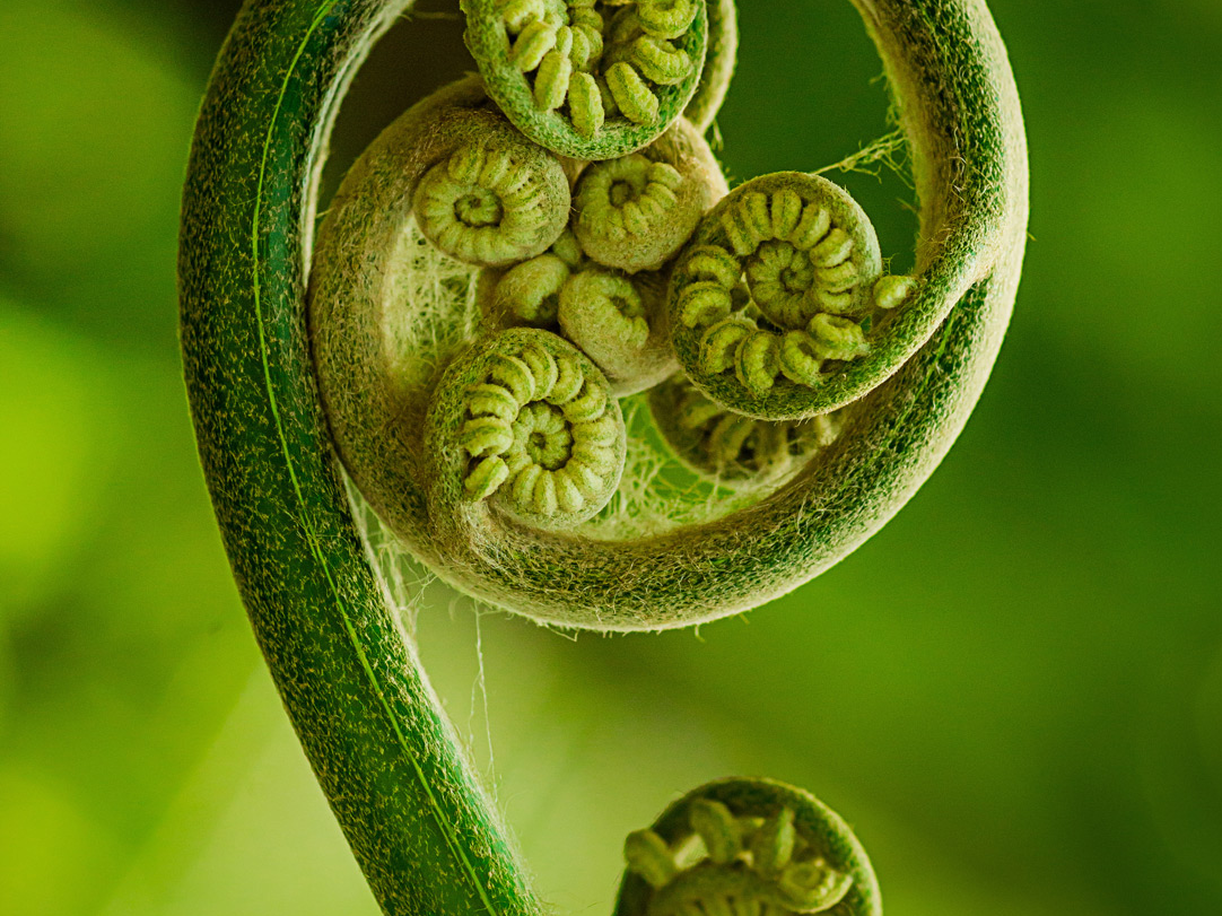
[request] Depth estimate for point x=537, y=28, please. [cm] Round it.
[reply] It's 10 cm away.
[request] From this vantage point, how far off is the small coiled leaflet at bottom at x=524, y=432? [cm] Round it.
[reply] It's roughly 11 cm from the lens.
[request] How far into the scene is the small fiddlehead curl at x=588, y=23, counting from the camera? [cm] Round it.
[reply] Approximately 11 cm.
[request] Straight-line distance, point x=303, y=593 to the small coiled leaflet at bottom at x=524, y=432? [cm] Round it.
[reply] I'd say 2 cm.
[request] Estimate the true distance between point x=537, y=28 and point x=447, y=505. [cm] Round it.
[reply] ~3 cm
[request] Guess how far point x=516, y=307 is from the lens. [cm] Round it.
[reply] The depth is 11 cm.
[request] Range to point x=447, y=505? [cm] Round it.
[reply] Somewhere near 11 cm.
